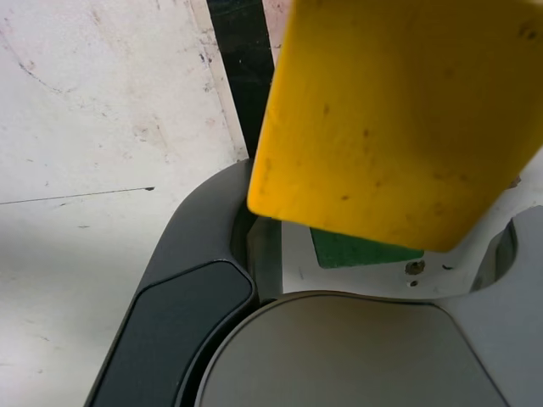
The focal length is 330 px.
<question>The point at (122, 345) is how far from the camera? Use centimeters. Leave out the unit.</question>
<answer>6</answer>
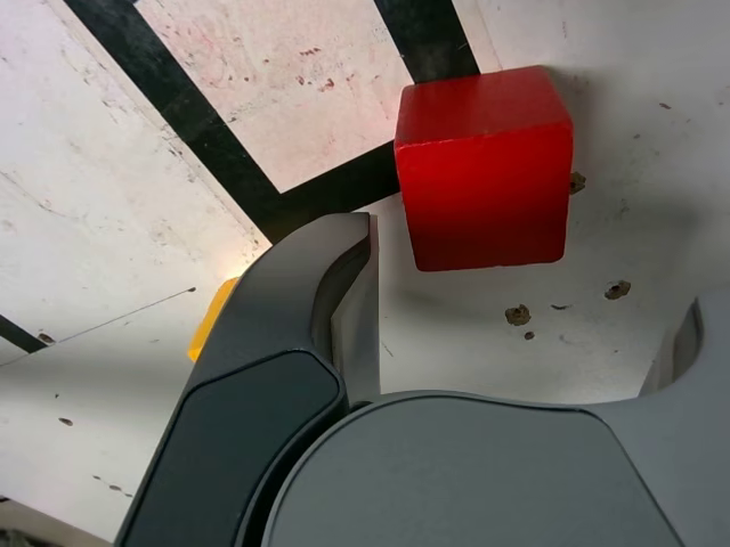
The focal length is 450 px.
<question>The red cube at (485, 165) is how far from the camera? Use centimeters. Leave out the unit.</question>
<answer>10</answer>
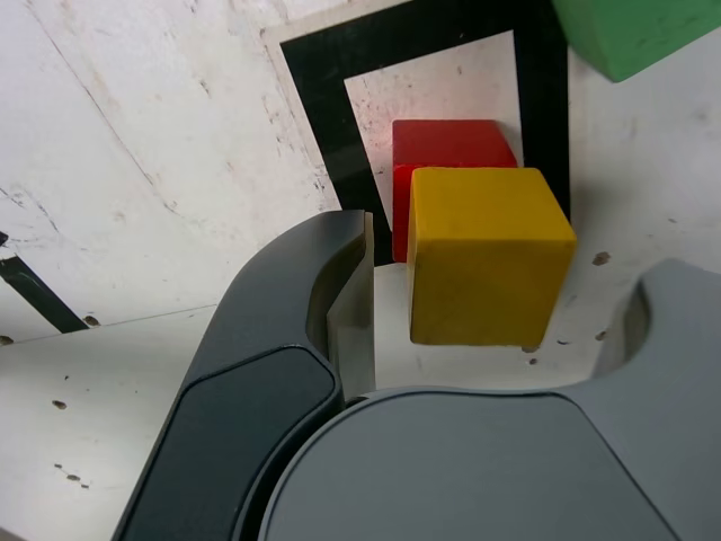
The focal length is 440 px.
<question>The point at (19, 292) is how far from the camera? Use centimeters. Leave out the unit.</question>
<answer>24</answer>
